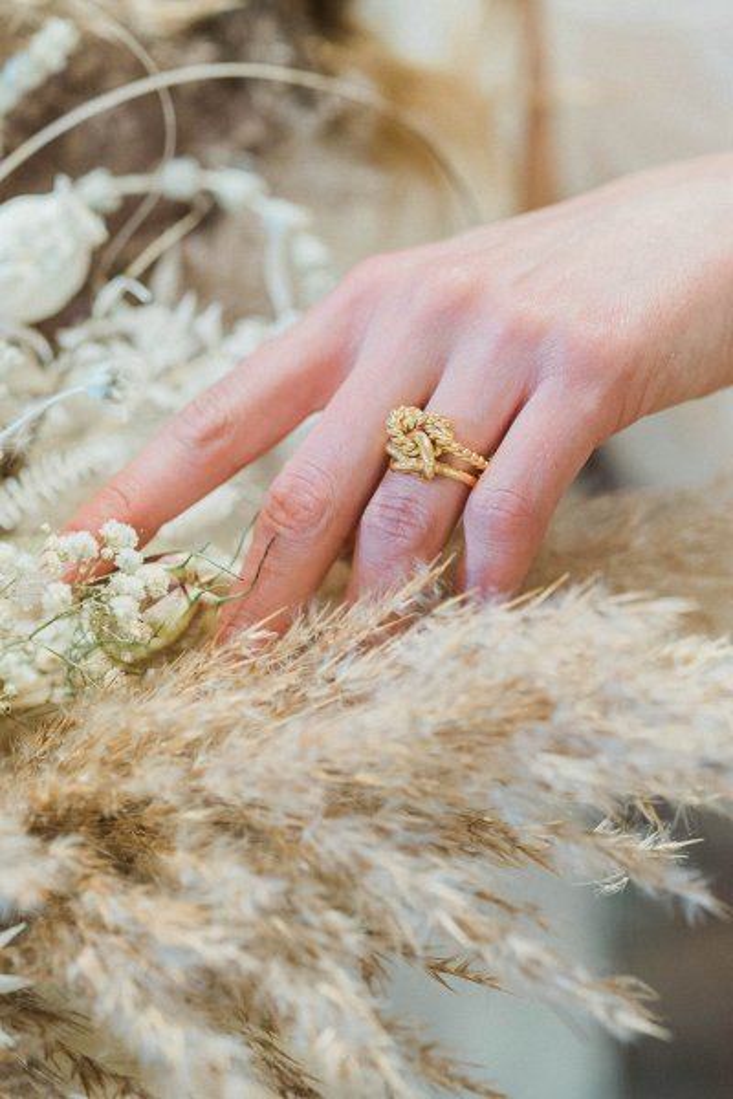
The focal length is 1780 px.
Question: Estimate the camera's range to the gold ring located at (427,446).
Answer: ~0.332 meters

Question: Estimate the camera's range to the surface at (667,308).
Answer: ~0.350 meters

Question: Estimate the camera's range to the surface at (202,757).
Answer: ~0.271 meters

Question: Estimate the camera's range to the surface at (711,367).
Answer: ~0.366 meters

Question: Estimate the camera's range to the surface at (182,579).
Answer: ~0.314 meters

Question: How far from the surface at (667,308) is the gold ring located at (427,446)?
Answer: ~0.058 meters

